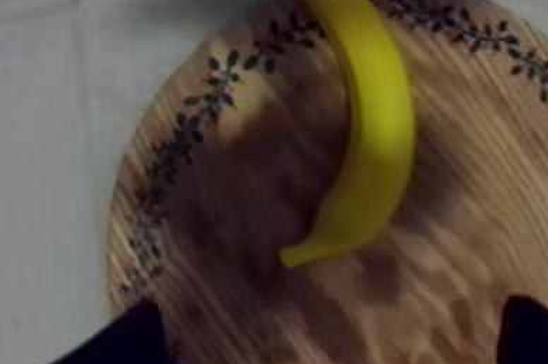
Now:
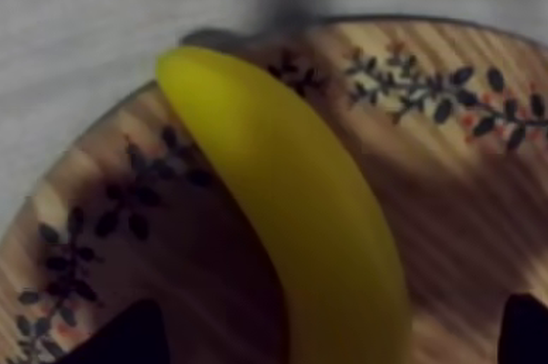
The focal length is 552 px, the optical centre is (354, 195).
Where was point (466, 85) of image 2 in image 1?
[449, 15]
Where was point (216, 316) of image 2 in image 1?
[302, 125]
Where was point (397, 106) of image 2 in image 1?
[413, 21]
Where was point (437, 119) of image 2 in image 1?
[433, 30]
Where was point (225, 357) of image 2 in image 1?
[302, 153]
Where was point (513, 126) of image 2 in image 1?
[474, 39]
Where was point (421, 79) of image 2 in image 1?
[426, 9]
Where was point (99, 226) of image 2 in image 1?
[246, 63]
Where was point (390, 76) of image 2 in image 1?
[410, 5]
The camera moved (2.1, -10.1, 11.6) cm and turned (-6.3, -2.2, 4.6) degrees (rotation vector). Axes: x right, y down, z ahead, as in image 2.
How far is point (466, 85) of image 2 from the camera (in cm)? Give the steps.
Same point in image 1: (449, 15)
Lens distortion: too large to triangulate
Estimated depth ≈ 15.2 cm
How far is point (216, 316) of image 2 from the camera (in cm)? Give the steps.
Same point in image 1: (302, 125)
Lens distortion: small
Without the rotation = (302, 125) rotated by (6.3, 2.2, -4.6) degrees = (314, 66)
Disparity in y = 66 - 316 = -250 px
Pixels from centre = 66 - 195 = -129 px
Depth = (focal length × move down - pixels from centre × move ahead) / disparity = (552 × (-10.1) - (-129) × 11.6) / (-250) = (-5575.2 - (-1496.4)) / (-250) = -4078.8 / (-250) = 16.3 cm
